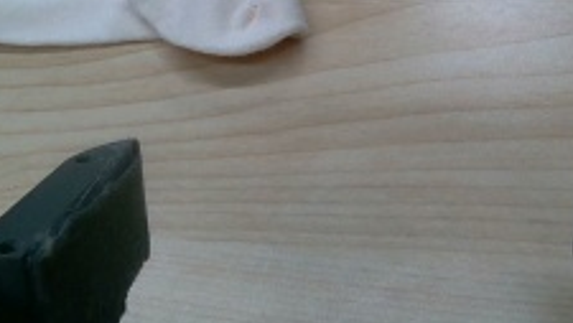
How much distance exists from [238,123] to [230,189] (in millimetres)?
22

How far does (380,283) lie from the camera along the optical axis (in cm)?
11.9

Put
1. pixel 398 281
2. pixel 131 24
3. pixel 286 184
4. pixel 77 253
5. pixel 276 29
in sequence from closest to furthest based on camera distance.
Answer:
pixel 77 253
pixel 398 281
pixel 286 184
pixel 276 29
pixel 131 24

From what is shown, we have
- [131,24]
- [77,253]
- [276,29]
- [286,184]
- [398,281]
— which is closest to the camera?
[77,253]

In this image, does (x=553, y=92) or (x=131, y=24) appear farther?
(x=131, y=24)

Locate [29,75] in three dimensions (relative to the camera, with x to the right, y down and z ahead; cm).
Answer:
(-8.5, -2.9, 18.8)

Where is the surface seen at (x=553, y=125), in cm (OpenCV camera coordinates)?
(6.6, -0.9, 13.2)

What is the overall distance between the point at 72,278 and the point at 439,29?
12.5 centimetres

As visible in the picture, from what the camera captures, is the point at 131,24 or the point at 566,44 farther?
the point at 131,24

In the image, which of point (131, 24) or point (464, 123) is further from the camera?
point (131, 24)

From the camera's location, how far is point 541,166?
0.415 feet

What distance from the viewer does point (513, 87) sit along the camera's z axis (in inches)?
5.57

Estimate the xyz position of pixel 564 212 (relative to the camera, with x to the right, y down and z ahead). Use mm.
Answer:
(61, 11, 119)

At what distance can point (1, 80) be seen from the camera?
0.621 feet

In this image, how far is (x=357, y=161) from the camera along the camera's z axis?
0.139 meters

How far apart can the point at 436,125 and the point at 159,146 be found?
0.248 ft

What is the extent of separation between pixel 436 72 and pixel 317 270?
0.065m

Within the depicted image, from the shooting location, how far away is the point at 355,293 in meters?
0.119

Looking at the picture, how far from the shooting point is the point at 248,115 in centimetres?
15.6

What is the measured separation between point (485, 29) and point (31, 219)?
13.1cm

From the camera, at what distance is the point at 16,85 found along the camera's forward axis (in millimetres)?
186

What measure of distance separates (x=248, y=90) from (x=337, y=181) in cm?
4.3

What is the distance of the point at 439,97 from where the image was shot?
145 millimetres
